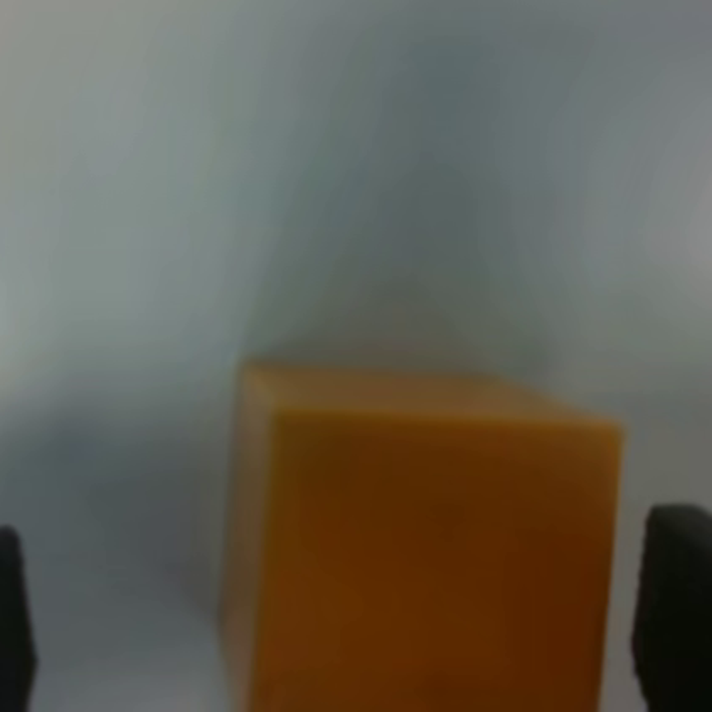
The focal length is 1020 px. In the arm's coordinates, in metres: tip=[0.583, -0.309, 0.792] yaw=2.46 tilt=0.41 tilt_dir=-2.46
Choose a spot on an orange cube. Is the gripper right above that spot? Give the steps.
Orange cube: pixel (419, 544)
Spot straight below the gripper: (309, 564)
Gap right in the picture ≈ 0.012 m
Gap up in the picture ≈ 0.003 m
Picture right, in the arm's axes = (cos(yaw), sin(yaw)) = (cos(2.46), sin(2.46)) = (-0.777, 0.630)
Picture up, in the arm's axes = (-sin(yaw), cos(yaw)) = (-0.630, -0.777)
Move = gap right · picture right + gap up · picture up = 0.012 · (-0.777, 0.630) + 0.003 · (-0.630, -0.777) = (-0.011, 0.005) m
Goal = tip + move = (0.583, -0.309) + (-0.011, 0.005) = (0.572, -0.304) m
Length of the move = √((-0.011)² + 0.005²) = 0.012 m
Lined up (within 0.02 m)? 0.012 < 0.02, so yes
